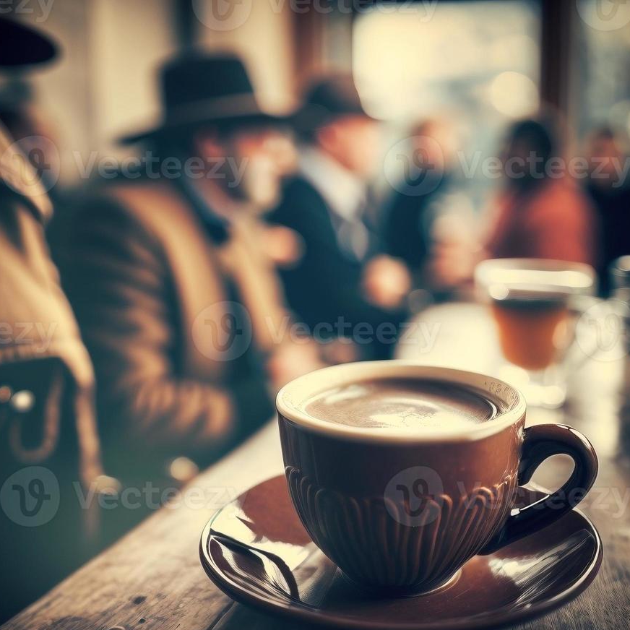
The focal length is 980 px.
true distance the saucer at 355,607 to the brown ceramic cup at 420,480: 2.3 inches
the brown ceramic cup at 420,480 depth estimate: 15.0 inches
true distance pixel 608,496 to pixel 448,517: 5.3 inches
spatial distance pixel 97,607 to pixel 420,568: 5.4 inches
